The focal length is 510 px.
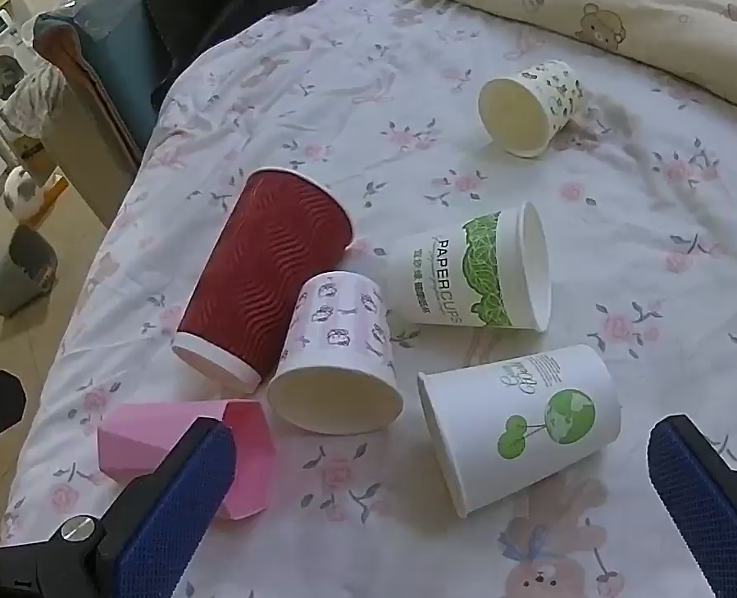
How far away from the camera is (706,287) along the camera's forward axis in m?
0.261

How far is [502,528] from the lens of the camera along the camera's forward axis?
0.732 ft

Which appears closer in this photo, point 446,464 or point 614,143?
point 446,464

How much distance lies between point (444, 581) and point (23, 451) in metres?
0.318

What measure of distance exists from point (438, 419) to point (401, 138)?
12.22 inches

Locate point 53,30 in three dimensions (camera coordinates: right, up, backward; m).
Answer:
(-0.384, 0.301, -0.445)

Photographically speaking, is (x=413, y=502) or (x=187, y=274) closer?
(x=413, y=502)

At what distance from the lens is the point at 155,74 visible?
0.596 metres

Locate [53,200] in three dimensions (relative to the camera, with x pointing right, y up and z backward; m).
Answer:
(-1.293, 0.375, -1.732)

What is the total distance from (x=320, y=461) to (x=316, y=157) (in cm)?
28.6

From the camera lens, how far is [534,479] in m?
0.205

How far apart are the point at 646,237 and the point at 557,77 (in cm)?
15.3

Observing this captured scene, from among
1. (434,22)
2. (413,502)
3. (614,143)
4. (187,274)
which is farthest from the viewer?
(434,22)

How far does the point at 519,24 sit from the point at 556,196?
30.0cm

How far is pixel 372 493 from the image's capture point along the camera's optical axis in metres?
0.258

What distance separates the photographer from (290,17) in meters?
0.689

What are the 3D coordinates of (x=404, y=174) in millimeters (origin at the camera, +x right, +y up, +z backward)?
(29, 103, -409)

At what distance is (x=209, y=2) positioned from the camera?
0.745 metres

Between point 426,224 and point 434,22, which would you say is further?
point 434,22

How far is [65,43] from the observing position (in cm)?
46.3

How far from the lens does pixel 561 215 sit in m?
0.338

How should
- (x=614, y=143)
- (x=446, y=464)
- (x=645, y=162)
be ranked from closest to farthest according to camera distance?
(x=446, y=464) → (x=645, y=162) → (x=614, y=143)

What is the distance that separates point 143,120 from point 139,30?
127mm
